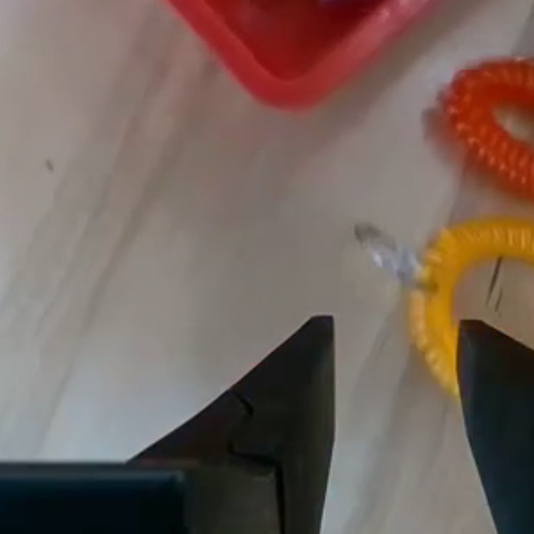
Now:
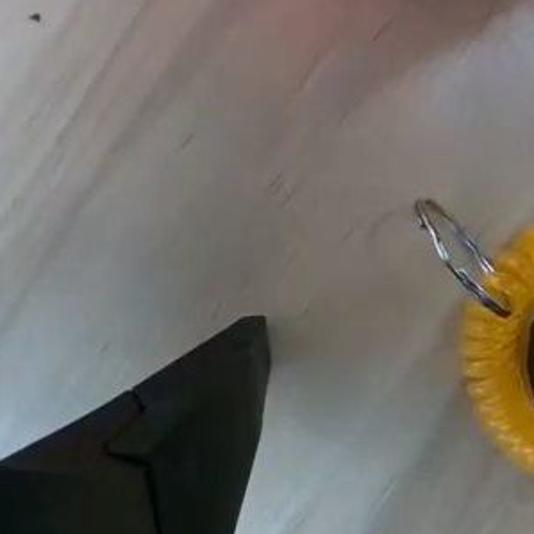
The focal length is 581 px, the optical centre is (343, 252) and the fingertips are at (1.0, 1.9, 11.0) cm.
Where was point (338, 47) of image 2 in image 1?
[270, 144]
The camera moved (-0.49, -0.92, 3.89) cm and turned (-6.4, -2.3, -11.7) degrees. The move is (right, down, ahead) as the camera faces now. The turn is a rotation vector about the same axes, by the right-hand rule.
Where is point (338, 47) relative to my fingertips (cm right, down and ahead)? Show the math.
Match in image 1: (270, 144)
Lens distortion: small
Corrected for the turn = (270, 144) rotated by (6.4, 2.3, 11.7) degrees = (322, 65)
Shift in y = 65 - 47 = 18 px
Pixels from centre = 65 - 252 = -187 px
Depth = (focal length * move down - pixels from centre * move ahead) / shift = (581 * (-0.92) - (-187) * 3.89) / 18 = (-534.52 - (-727.43)) / 18 = 192.91 / 18 = 10.7 cm
Right of the camera = (x - centre x) * depth / focal length = (338 - 343) * 10.7 / 581 = -0.1 cm
Down from the camera = (y - centre y) * depth / focal length = (47 - 252) * 10.7 / 581 = -3.8 cm
Offset = (right, down, depth) - fingertips = (-0.1, -3.8, 10.7) - (1.0, 1.9, 11.0) = (-1.1, -5.7, -0.3) cm
Would closing now pinch that exact spot? no
